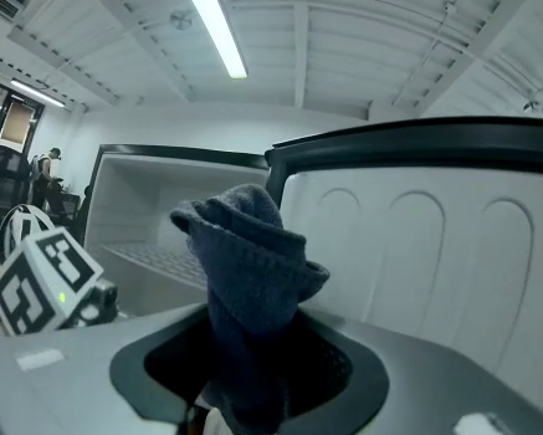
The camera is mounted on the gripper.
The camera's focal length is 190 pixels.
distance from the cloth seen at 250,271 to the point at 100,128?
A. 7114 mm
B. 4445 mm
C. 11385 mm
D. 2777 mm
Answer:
B
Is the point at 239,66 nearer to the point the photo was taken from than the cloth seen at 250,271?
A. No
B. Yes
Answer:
A
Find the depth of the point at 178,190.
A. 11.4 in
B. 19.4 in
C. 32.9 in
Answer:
B
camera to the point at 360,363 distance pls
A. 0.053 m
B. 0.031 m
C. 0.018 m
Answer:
A
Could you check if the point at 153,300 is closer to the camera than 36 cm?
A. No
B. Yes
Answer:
A
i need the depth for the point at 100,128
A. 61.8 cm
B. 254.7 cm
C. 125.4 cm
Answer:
B
